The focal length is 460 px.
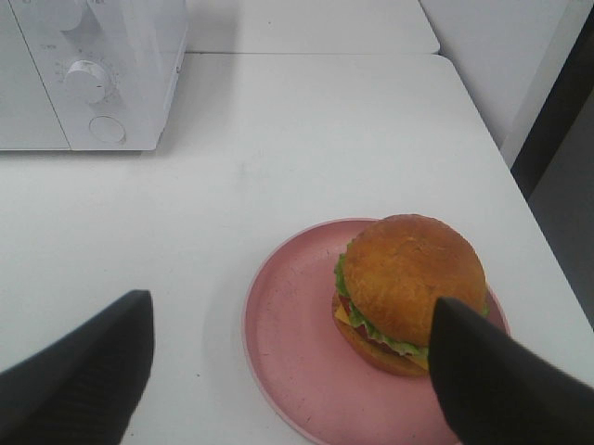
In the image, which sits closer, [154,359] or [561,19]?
[154,359]

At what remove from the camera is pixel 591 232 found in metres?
0.616

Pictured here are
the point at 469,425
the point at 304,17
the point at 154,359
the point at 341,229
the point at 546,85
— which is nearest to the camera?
the point at 469,425

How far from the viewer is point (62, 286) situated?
0.416 m

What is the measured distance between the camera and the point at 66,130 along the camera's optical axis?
496 mm

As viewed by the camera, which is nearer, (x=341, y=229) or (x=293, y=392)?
(x=293, y=392)

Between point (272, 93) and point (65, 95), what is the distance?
0.260m

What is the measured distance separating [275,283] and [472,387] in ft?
1.006

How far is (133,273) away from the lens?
0.427 metres

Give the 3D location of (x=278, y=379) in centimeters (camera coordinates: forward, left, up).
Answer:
(35.3, 1.4, -13.2)

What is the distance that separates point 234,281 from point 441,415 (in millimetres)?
200

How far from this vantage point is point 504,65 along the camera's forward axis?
0.580 m

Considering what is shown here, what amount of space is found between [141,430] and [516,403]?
0.316 meters

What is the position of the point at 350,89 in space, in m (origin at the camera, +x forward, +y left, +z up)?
(0.638, -0.073, 0.160)

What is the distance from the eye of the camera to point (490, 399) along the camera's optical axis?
0.098 metres

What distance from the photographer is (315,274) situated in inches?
16.46

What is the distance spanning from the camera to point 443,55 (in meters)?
0.738

